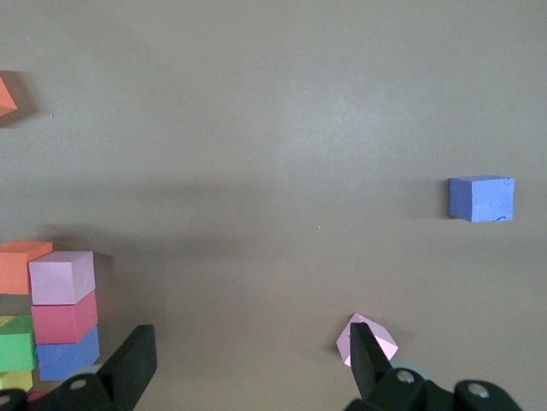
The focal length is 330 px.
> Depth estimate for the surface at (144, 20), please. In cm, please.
46.7 cm
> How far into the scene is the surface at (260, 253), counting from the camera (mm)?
524 mm
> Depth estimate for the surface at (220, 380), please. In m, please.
0.557 m
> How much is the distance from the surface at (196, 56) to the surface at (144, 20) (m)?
0.086 m
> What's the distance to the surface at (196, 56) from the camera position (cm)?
47.6 cm
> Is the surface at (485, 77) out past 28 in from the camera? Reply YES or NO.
NO
